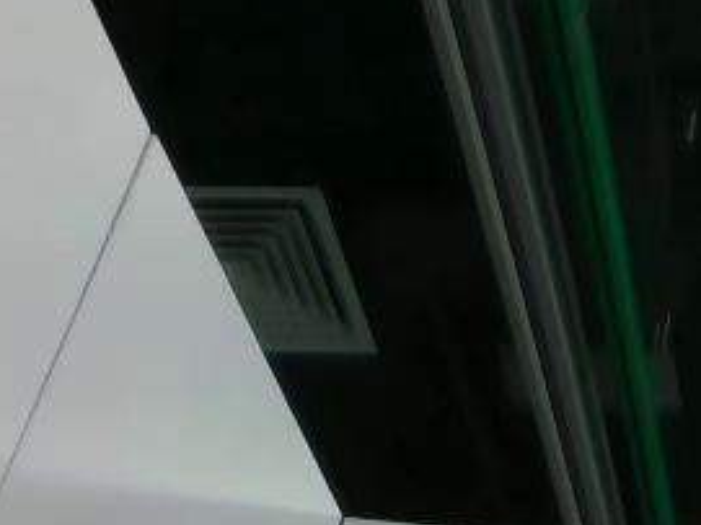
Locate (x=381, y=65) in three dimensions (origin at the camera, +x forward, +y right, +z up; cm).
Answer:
(294.9, 5.9, 36.1)

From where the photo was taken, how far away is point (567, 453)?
3.659 meters

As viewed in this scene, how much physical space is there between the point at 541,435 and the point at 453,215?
2.254 feet

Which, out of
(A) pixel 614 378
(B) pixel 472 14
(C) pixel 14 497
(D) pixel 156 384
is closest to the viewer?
(C) pixel 14 497

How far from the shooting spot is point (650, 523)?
3.899 m

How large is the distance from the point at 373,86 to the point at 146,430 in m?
2.115

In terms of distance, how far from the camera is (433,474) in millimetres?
4007

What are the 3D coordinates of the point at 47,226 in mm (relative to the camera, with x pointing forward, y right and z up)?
(838, -155, 18)

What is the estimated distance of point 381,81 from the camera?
2.979 meters

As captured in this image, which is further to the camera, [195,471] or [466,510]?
[466,510]

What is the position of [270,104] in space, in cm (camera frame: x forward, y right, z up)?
(311.0, -15.3, 30.3)

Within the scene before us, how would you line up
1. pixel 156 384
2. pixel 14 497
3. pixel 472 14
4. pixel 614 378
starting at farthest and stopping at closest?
pixel 614 378 > pixel 472 14 > pixel 156 384 > pixel 14 497

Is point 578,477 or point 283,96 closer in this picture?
point 283,96

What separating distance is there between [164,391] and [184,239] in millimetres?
99

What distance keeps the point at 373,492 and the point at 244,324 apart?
315.0cm

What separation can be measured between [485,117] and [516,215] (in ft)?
0.835

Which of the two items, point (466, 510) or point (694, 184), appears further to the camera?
point (466, 510)

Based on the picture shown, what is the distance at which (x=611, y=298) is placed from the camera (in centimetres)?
333.1

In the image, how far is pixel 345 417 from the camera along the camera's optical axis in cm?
393.1

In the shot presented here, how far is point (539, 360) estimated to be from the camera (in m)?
3.425

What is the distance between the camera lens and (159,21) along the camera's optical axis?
302.0cm

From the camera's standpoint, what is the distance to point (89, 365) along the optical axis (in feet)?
2.863

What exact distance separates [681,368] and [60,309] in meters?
2.892
